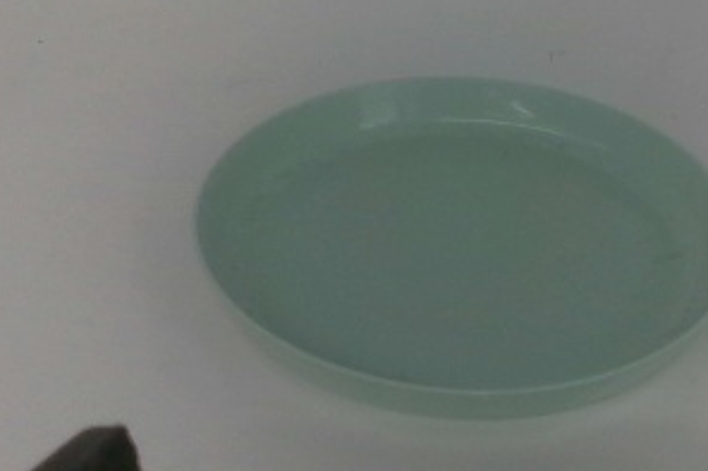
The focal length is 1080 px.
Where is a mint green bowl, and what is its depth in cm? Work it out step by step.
Position in the image: (467, 242)
Endpoints: (238, 143), (691, 325)
Size in pixels = sqrt((691 - 238)**2 + (325 - 143)**2) = 488 px
Real size ~ 17.7 cm
Depth = focal length * real size / size in pixels = 1080 * 17.7 / 488 = 39.2 cm
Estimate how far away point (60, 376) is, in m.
0.321
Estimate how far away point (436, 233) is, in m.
0.384
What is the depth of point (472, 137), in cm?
44.0
